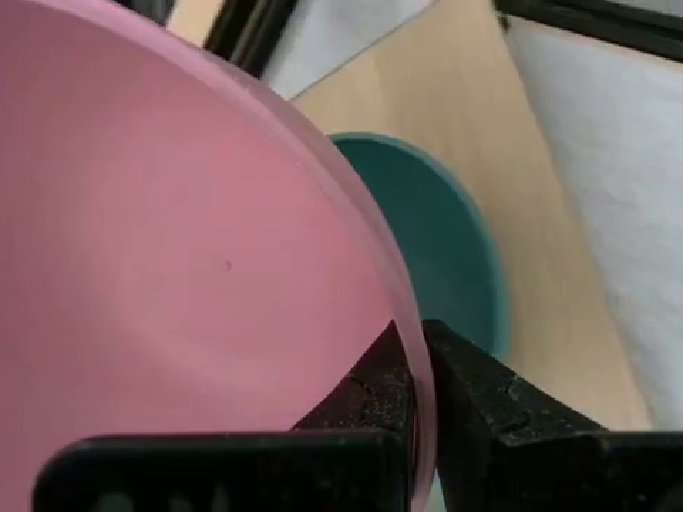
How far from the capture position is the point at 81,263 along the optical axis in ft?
0.44

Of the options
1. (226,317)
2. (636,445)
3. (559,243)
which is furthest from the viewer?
(559,243)

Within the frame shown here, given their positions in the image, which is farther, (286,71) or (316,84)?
(286,71)

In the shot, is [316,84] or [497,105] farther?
[316,84]

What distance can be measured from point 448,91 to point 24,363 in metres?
0.23

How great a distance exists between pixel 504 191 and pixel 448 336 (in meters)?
0.15

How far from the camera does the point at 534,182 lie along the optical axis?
219 mm

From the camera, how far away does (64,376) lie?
14.0 cm

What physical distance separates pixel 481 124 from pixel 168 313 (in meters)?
0.18

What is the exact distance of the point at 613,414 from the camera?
0.603 ft

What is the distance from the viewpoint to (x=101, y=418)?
0.14 m

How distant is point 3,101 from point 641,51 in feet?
0.92

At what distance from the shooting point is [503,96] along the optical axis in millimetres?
234

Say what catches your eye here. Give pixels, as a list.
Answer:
- dark green bowl [446,255]

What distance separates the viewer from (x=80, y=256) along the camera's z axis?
0.436 feet

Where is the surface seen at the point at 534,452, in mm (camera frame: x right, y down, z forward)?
(20, 21, 47)

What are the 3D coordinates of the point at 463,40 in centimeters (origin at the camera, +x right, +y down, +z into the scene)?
(6.8, -12.0, 25.2)

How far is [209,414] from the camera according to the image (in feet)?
0.45
